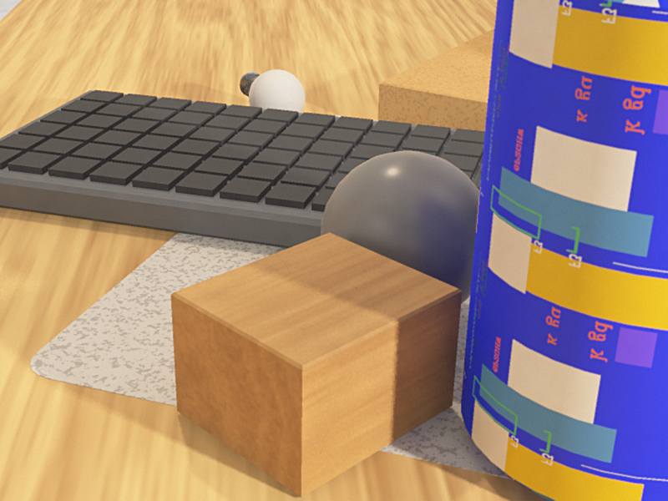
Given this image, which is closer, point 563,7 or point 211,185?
point 563,7

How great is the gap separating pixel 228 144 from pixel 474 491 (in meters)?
0.232

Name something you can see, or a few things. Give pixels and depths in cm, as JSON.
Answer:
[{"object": "bulb", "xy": [273, 90], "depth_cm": 50.1}]

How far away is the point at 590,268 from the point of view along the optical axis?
0.214 metres

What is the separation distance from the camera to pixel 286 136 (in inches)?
17.81

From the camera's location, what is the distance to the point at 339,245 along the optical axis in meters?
0.294

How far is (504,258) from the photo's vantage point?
0.233 metres

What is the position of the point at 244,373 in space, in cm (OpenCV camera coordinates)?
(-2.3, 3.1, 25.1)

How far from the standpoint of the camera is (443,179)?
0.306m

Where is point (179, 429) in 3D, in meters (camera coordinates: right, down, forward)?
(-0.043, 0.050, 0.275)

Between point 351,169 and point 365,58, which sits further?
point 365,58

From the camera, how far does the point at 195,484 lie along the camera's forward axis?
0.832 feet

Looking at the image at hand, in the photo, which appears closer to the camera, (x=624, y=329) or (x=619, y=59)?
(x=619, y=59)

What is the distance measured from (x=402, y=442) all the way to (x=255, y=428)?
1.71 inches

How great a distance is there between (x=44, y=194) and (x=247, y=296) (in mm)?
172

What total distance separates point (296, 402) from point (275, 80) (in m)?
0.292

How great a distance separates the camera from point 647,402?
0.221 metres

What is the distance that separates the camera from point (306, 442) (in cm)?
24.2
